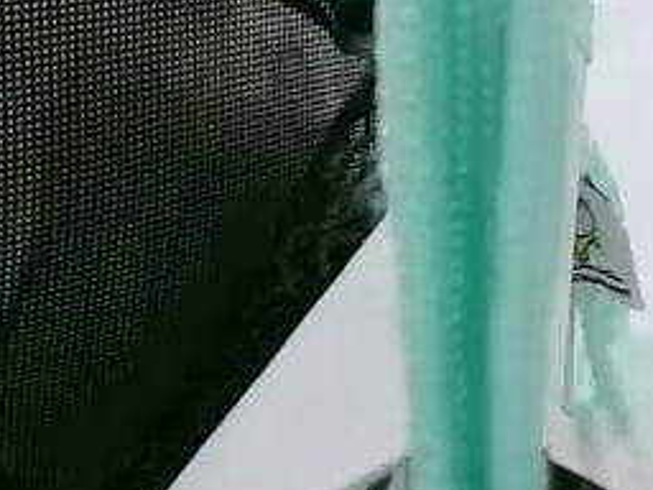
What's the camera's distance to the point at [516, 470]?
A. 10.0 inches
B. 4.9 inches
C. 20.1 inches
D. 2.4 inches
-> B.
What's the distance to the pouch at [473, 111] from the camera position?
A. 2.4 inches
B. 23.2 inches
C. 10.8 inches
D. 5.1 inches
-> D.
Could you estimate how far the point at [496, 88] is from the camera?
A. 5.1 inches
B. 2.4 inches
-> A.
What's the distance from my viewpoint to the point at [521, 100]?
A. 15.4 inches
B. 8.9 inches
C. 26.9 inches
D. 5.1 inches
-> D.
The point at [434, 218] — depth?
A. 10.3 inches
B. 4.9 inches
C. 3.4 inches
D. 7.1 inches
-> B.
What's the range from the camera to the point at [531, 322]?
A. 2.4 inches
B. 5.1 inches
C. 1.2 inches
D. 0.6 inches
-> B.
